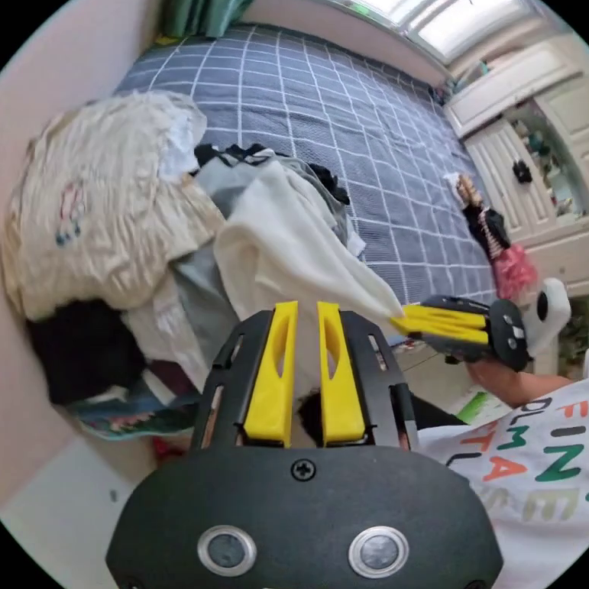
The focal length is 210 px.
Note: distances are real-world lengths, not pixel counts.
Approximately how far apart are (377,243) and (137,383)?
843 millimetres

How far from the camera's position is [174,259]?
1.076 ft

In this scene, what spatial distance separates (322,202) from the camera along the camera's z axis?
44.8cm

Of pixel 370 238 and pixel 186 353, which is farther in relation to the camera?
pixel 370 238

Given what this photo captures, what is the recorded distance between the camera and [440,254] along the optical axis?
89.9 cm

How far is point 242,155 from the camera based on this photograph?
1.847ft

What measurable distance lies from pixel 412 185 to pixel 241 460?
3.963ft

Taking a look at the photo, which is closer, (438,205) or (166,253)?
(166,253)

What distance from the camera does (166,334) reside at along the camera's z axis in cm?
34.0

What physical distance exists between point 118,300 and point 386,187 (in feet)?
3.29

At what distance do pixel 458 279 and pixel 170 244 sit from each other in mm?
1238

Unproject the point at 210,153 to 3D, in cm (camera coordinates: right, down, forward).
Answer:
(-20.7, -34.2, 44.1)

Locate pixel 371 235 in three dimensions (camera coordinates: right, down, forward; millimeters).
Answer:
(277, -216, 734)

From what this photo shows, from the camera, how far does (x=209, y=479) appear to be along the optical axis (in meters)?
0.04

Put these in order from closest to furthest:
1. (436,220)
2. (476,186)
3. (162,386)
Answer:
(162,386), (436,220), (476,186)

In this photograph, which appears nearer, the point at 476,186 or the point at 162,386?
the point at 162,386

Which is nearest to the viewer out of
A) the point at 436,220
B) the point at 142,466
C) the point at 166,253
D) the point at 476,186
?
the point at 166,253

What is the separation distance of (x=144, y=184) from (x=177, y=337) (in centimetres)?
30.2

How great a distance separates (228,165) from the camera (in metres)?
0.43

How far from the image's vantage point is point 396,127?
3.223 ft

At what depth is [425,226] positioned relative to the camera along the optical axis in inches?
34.88

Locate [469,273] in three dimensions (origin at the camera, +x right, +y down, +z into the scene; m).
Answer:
(1.010, -0.133, 0.992)

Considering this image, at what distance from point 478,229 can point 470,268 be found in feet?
1.07
